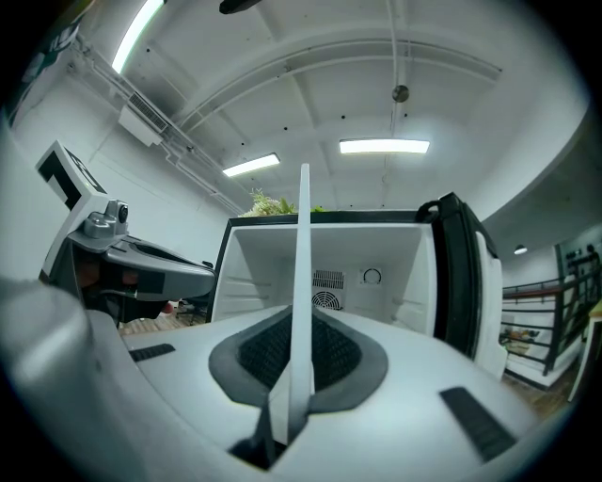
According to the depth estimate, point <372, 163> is 273 cm from the camera.
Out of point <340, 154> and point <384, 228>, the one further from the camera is point <340, 154>.
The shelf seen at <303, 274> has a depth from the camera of 10 cm.
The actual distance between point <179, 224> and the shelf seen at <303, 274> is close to 386 cm.
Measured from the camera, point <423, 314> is 14 cm away.
